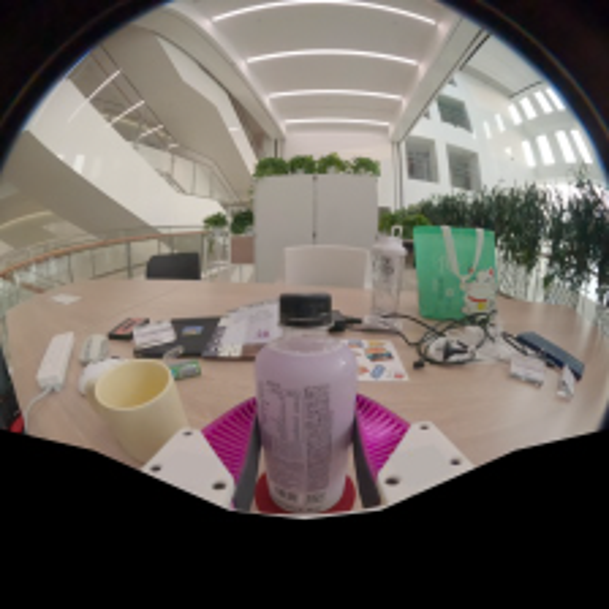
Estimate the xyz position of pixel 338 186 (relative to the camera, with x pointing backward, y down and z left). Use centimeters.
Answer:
(-267.7, -144.9, -40.2)

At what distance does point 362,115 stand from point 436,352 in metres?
7.131

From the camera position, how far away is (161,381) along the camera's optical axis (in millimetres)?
210

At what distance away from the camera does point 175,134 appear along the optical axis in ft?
13.174

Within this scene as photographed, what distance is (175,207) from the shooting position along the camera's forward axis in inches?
161.30

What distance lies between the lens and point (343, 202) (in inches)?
107.31

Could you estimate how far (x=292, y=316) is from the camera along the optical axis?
106 millimetres

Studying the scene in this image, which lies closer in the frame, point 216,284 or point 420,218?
point 216,284

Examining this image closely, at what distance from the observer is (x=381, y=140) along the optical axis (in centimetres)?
552.0

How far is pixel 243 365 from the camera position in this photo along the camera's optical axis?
37.5cm

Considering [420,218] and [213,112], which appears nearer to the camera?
[420,218]

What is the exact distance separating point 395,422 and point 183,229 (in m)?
5.367

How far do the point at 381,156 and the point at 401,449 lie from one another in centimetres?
739.3

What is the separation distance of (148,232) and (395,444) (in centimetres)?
492.6

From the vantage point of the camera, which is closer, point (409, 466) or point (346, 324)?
point (409, 466)

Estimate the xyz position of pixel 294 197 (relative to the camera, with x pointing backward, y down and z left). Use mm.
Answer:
(-2805, -1345, 140)

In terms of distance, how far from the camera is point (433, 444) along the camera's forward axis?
7.4cm

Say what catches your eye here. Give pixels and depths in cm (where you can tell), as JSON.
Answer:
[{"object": "green bag", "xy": [455, 262], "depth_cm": 52.6}, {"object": "table", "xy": [490, 403], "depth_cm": 24.0}, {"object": "bottle", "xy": [305, 409], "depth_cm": 9.7}, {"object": "pale yellow cup", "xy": [137, 403]}]
